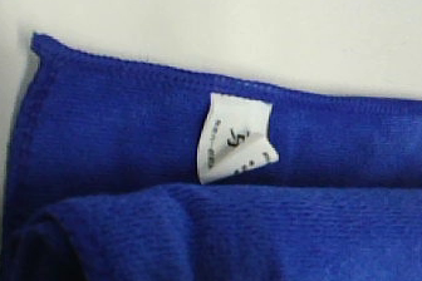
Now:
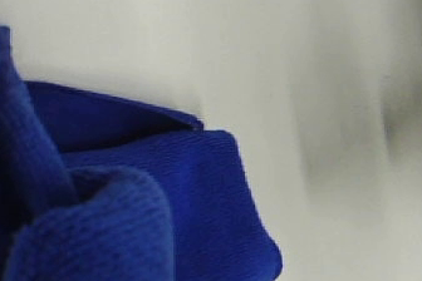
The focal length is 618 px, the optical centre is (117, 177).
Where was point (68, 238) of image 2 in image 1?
moved
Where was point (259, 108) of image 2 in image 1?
out of view
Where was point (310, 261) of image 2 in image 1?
out of view
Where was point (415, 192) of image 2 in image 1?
out of view
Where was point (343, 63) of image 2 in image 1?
out of view
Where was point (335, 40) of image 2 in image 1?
out of view
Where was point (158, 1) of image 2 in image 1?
out of view
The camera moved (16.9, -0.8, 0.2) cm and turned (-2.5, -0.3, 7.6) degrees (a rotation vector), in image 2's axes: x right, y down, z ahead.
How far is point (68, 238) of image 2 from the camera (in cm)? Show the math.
In image 1: it moved, so can't triangulate
Estimated depth ≈ 8.6 cm
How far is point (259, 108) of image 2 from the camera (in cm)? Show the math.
In image 1: out of view, so can't triangulate
Estimated depth ≈ 29.0 cm
